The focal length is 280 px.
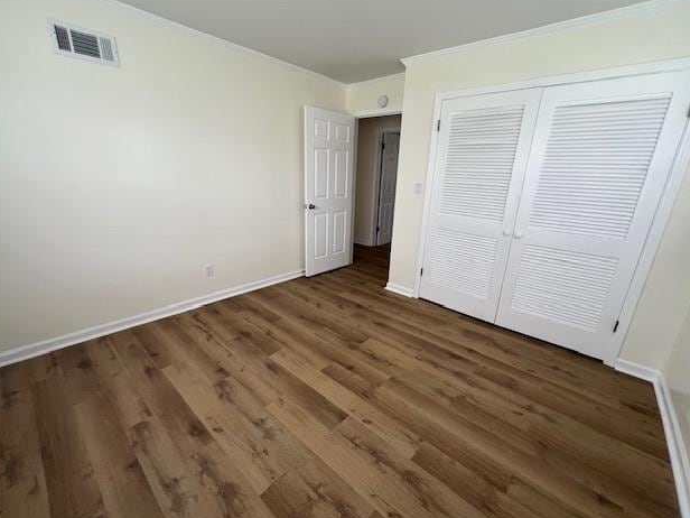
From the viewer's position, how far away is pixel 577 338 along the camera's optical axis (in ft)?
7.32

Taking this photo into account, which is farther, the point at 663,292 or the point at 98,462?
the point at 663,292

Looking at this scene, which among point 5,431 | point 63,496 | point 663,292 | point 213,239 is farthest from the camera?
point 213,239

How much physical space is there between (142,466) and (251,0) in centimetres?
279

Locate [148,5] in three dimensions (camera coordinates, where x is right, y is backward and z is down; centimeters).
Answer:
(-139, -206, -180)

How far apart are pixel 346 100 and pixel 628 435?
4.12 metres

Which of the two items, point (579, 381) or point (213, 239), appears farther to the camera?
point (213, 239)

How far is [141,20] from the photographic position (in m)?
2.16

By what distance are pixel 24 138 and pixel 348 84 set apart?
317 cm

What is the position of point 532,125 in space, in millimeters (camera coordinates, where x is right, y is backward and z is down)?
(1460, -2183, -1037)

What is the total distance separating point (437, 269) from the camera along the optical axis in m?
2.96

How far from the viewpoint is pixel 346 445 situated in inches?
56.8

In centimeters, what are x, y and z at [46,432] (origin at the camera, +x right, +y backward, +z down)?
(-153, -149, 89)

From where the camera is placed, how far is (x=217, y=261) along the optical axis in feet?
9.75

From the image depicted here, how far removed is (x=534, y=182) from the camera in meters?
2.23

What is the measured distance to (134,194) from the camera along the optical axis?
91.5 inches

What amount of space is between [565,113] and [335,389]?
8.32 ft

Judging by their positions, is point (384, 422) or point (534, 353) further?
point (534, 353)

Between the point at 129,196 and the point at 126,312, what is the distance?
3.19 ft

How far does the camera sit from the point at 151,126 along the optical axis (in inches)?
91.2

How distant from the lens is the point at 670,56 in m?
1.71

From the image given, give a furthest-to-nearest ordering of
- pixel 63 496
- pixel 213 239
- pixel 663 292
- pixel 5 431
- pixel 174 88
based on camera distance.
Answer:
pixel 213 239 → pixel 174 88 → pixel 663 292 → pixel 5 431 → pixel 63 496

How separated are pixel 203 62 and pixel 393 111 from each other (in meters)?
1.97
